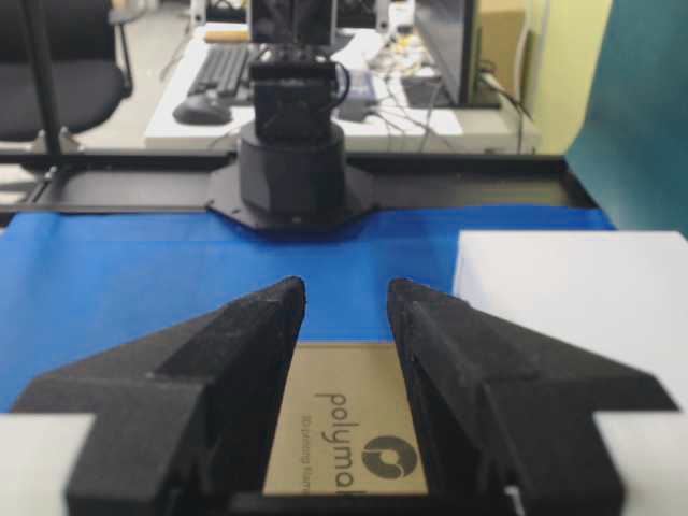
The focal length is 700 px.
Q1. How much distance separates the camera from pixel (137, 165)? Answer in a sentence.
A1. Along the camera's viewing axis, pixel (137, 165) is 970mm out.

Q2. Could you estimate how far pixel (476, 406) is from the camera? Answer in a sentence.
A2. The depth of pixel (476, 406) is 86mm.

Q3. Along the viewing direction, how far away is pixel (56, 390)? Answer in a sentence.
A3. Along the camera's viewing axis, pixel (56, 390) is 84mm out.

Q4. pixel (498, 397) vs pixel (115, 184), which is further away
Answer in a sentence.
A4. Of pixel (498, 397) and pixel (115, 184), the one with the larger depth is pixel (115, 184).

Q5. Would pixel (486, 387) be more than 50mm from the camera in this shot?
A5. yes

Q6. Depth estimate for pixel (642, 486), please. Answer in a sentence.
A6. The estimated depth of pixel (642, 486) from the camera is 77mm.

